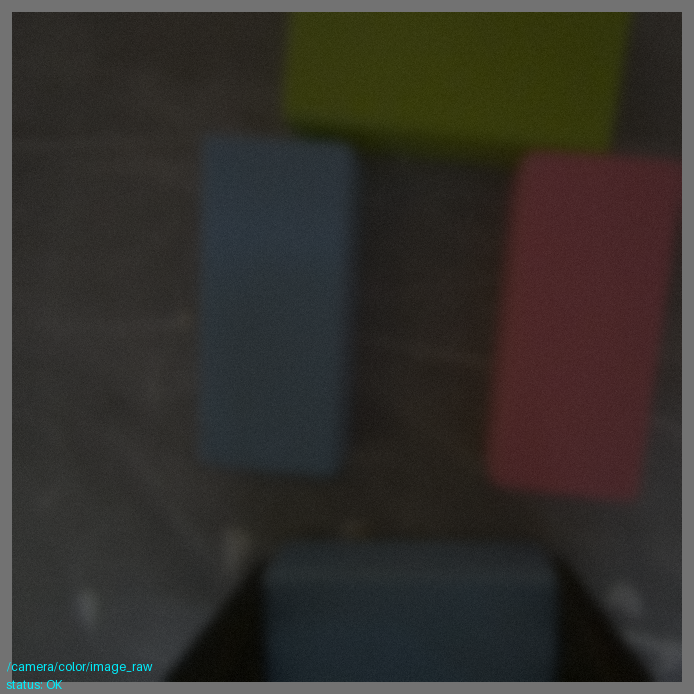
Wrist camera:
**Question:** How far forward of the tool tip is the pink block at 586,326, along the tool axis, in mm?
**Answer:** 7

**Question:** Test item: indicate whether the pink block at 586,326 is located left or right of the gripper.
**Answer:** right

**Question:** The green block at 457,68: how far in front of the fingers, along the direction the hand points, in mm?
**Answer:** 22

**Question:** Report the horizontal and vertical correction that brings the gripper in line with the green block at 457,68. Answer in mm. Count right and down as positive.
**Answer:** +9, -97

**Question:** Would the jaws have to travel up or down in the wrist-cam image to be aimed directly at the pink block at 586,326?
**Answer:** up

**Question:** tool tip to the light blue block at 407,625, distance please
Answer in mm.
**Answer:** 17

